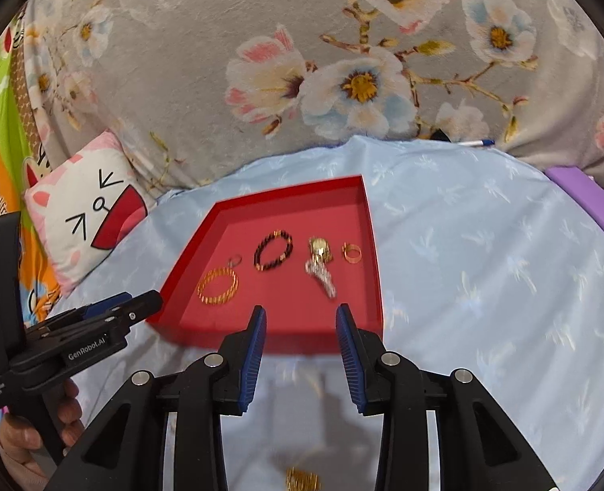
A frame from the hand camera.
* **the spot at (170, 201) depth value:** 22 in
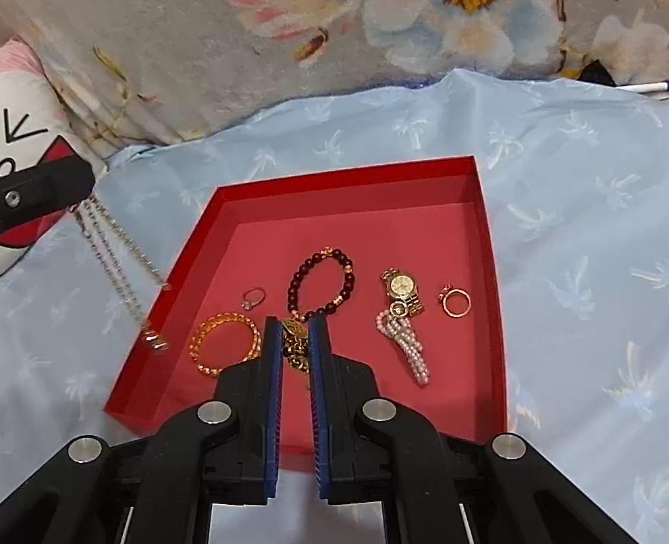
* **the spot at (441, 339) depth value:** 11 in
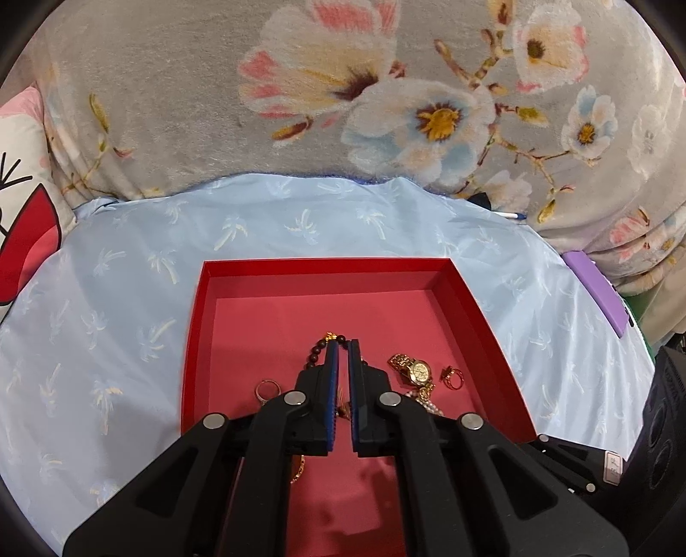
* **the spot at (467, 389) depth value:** 8 in
